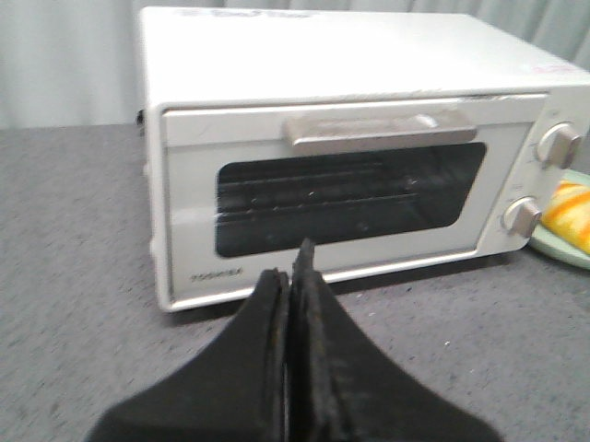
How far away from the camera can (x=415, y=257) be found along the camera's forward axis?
0.422 meters

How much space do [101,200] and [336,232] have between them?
0.288 metres

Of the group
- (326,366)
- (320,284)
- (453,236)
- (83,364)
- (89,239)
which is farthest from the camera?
(89,239)

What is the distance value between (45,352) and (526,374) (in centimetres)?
38.3

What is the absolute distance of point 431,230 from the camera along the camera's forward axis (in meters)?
0.407

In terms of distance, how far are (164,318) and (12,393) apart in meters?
0.116

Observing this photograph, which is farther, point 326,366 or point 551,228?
point 551,228

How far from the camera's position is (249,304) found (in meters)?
0.101

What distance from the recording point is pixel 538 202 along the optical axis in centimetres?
42.5

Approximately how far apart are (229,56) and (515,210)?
28.8cm

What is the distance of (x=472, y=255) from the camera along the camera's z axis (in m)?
0.442

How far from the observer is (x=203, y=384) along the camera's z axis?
6.6 centimetres

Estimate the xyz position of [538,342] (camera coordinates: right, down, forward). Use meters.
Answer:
(0.215, 0.125, 0.402)

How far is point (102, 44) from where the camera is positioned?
593 mm

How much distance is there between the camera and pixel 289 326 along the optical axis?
11.6 centimetres

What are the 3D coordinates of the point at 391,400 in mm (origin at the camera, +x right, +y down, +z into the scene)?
(13, 28, 64)

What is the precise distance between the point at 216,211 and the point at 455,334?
23.9 cm

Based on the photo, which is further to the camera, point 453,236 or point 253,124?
point 453,236

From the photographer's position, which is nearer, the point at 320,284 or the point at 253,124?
the point at 320,284

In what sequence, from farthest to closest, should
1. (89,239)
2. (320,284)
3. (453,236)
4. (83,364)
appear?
1. (89,239)
2. (453,236)
3. (83,364)
4. (320,284)

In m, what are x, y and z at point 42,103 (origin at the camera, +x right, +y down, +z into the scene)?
(-0.339, -0.130, 0.611)

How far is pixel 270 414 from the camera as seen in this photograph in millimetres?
63

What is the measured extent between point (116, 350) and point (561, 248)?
0.439 metres
